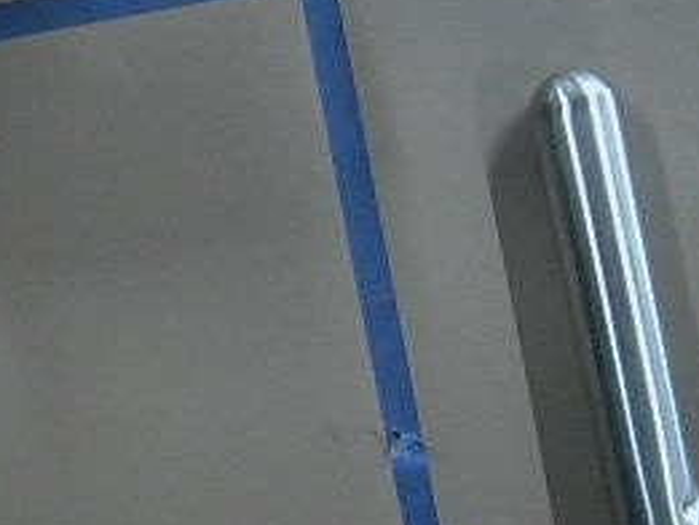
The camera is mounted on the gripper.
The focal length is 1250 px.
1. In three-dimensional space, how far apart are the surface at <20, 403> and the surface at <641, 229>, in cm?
I'd say 17.4 cm.
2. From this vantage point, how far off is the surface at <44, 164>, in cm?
33.8 cm.
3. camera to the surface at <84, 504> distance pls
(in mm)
338 mm or so.
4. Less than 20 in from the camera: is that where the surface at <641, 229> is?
yep
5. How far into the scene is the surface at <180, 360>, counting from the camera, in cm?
33.9 cm.
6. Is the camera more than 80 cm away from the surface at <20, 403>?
nope
